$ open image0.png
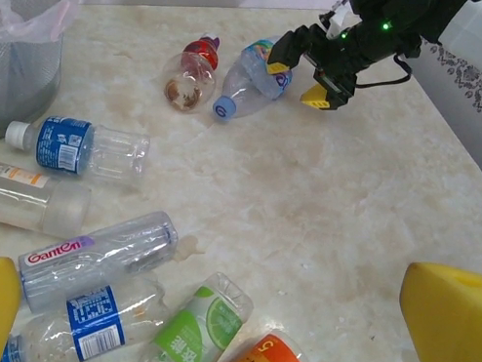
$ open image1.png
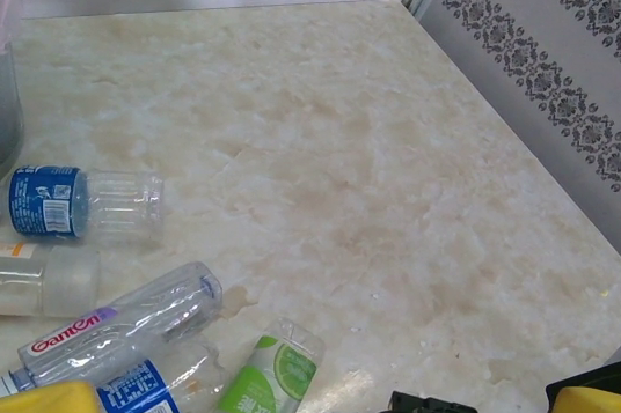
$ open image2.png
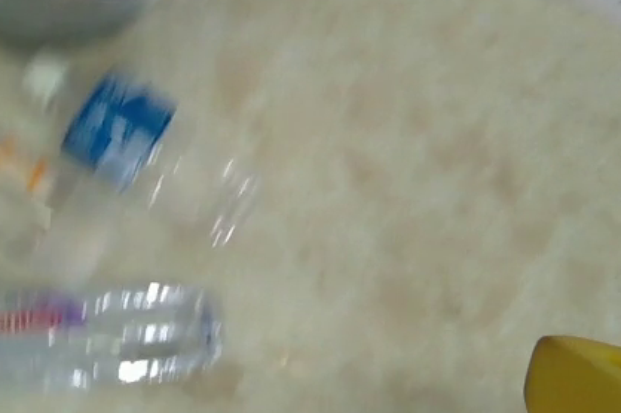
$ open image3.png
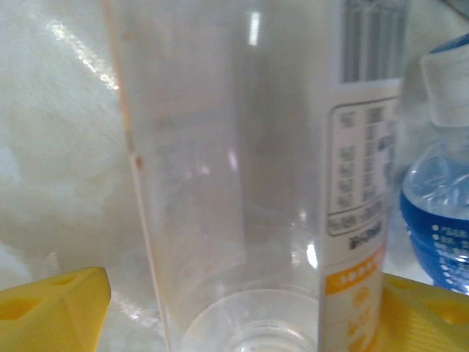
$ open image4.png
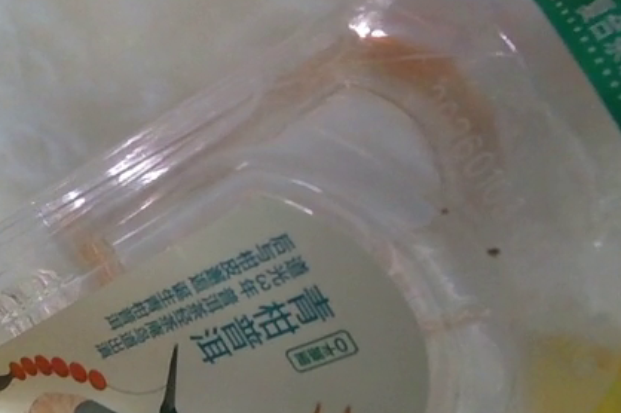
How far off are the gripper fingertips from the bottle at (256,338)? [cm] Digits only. 2.2
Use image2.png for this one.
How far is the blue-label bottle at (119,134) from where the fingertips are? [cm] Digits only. 26.0
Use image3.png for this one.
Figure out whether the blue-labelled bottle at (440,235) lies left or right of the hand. right
